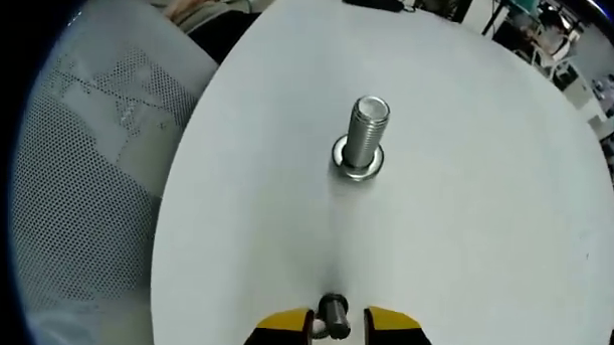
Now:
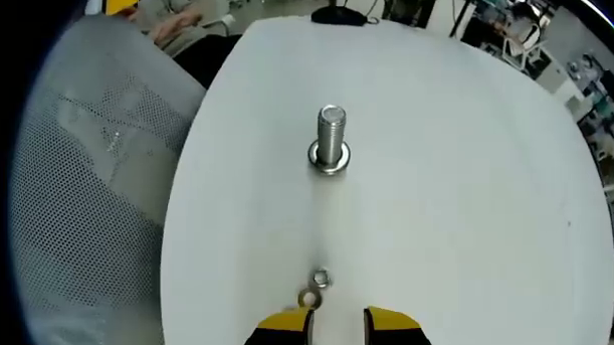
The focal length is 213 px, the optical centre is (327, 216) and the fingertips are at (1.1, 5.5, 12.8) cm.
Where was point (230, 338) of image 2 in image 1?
out of view
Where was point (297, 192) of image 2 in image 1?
[315, 197]
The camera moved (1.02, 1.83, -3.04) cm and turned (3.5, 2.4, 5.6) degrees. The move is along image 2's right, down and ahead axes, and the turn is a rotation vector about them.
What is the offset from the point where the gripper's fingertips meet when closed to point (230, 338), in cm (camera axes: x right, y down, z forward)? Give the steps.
In image 1: out of view, so can't triangulate
Depth: about 14.9 cm
Right of the camera: about -8.4 cm
Down from the camera: about 10.6 cm
From the fingertips = (right, down, depth) - fingertips = (-8.4, 10.6, 14.9) - (1.1, 5.5, 12.8) = (-9.5, 5.1, 2.1) cm
Between the fingers? no
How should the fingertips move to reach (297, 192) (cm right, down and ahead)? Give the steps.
In image 1: (315, 197)
Lens distortion: small
With the camera's turn undone = (315, 197) rotated by (-3.5, -2.4, -5.6) degrees = (305, 212)
Parallax in y = 212 - 192 = 20 px
Pixels from centre = 212 - 216 = -4 px
Depth = (focal length * move down - pixels from centre * move ahead) / parallax = (213 * 1.83 - (-4) * (-3.04)) / 20 = (389.79 - 12.16) / 20 = 377.63 / 20 = 18.9 cm
Right of the camera = (x - centre x) * depth / focal length = (297 - 327) * 18.9 / 213 = -2.7 cm
Down from the camera = (y - centre y) * depth / focal length = (192 - 216) * 18.9 / 213 = -2.1 cm
From the fingertips = (right, down, depth) - fingertips = (-2.7, -2.1, 18.9) - (1.1, 5.5, 12.8) = (-3.8, -7.6, 6.1) cm
Between the fingers? no
